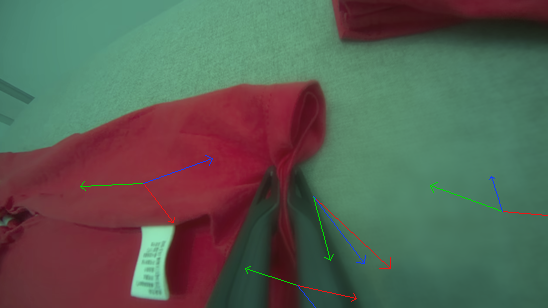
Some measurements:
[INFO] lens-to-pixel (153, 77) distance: 189 millimetres
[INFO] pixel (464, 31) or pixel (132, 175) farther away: pixel (132, 175)
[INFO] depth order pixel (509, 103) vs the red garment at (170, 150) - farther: the red garment at (170, 150)
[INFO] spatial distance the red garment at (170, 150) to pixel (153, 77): 99 millimetres
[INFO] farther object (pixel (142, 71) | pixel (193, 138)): pixel (142, 71)
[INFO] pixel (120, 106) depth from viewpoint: 191 millimetres
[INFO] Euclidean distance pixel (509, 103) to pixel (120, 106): 257 millimetres
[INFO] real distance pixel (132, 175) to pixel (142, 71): 119 millimetres
